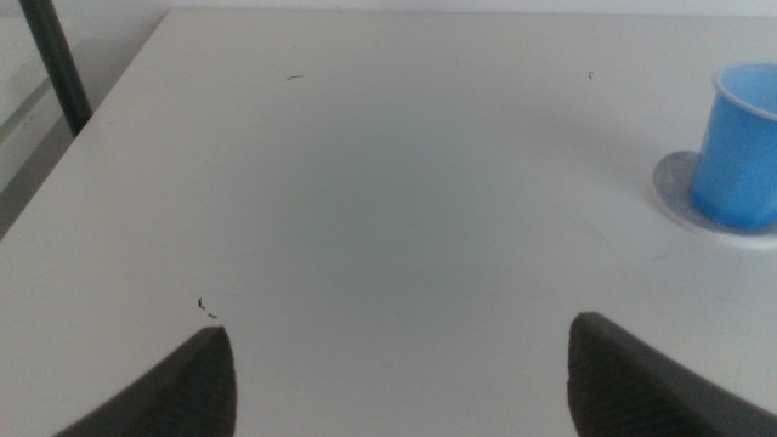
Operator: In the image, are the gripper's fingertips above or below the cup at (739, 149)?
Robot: Below.
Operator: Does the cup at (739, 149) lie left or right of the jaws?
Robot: Right.
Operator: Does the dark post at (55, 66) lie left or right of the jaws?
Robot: Left.
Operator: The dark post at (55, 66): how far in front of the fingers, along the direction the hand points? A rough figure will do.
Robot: 31 centimeters.
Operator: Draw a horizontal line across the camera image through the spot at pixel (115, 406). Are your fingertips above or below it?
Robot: Above.
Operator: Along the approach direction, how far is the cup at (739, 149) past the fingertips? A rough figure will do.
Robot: 19 centimeters.
